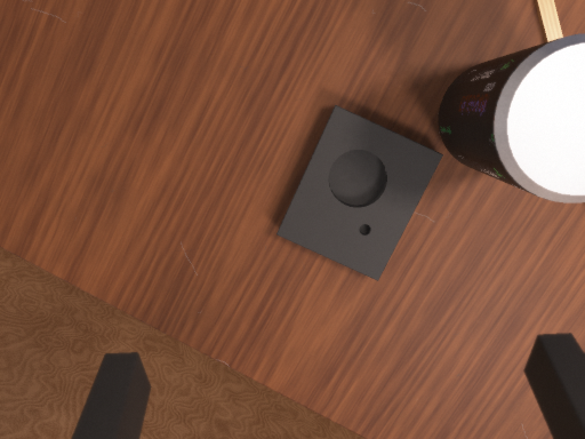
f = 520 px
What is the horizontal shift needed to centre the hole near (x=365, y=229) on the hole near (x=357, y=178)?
32 mm

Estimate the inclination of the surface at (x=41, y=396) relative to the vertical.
0°

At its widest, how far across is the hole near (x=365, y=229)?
7 mm

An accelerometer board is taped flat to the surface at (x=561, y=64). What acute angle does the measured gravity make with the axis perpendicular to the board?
0°

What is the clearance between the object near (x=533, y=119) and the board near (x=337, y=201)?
5 mm

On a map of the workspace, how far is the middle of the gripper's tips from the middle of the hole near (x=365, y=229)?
26 mm

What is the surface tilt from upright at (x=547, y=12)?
89°

